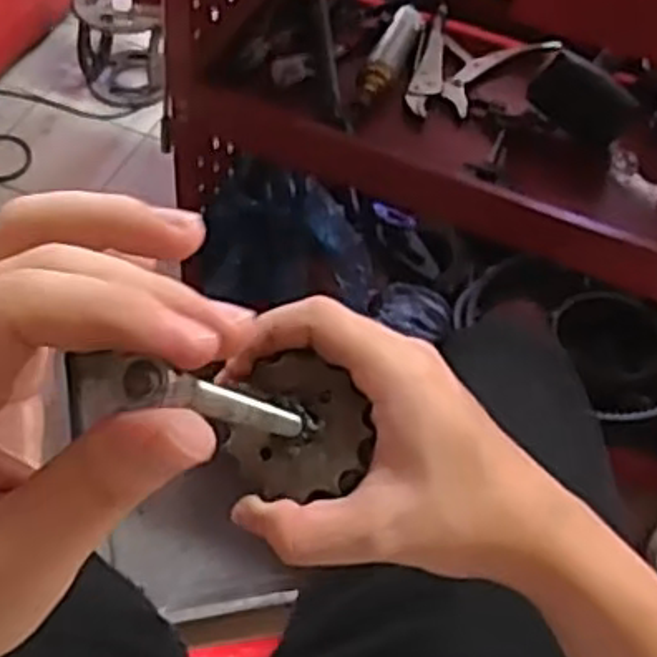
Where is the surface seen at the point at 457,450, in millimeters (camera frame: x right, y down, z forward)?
(44, 42, 332)

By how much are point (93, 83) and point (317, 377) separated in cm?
127.4

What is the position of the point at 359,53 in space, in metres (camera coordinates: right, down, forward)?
(0.033, -0.303, 1.031)

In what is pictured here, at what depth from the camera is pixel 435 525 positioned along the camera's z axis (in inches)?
12.95

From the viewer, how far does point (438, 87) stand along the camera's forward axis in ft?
3.350

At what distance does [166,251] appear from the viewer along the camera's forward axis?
0.221 m

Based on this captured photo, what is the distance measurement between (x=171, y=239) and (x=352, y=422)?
0.139 m

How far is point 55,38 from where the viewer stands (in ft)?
5.015

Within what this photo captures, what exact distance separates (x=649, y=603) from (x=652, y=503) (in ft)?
2.671

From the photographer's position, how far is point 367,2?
3.572 ft

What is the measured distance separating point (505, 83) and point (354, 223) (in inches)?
9.43

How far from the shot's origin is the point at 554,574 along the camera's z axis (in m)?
0.343

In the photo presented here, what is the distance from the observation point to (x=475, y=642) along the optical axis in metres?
0.485

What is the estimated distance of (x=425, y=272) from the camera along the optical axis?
47.23 inches

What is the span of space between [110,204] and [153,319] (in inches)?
1.75

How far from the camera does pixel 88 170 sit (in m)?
1.382

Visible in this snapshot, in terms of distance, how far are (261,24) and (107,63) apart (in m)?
0.555

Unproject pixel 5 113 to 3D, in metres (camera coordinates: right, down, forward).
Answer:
(-0.507, -0.338, 1.439)
